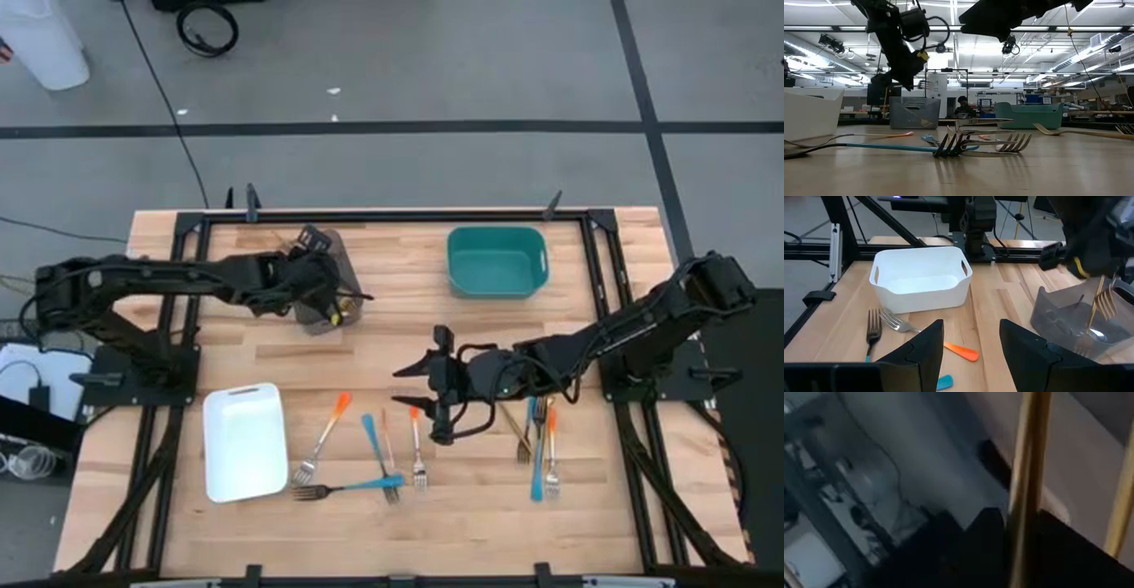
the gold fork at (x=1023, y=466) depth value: 0.097 m
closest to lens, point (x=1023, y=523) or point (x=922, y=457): Point (x=1023, y=523)
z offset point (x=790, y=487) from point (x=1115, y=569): 2.375 m
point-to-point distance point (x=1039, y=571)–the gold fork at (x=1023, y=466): 0.024 m
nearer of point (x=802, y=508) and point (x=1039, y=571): Point (x=1039, y=571)
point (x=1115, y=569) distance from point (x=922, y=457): 2.220 m
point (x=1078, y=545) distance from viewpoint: 0.082 m
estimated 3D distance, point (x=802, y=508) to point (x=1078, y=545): 2.563 m
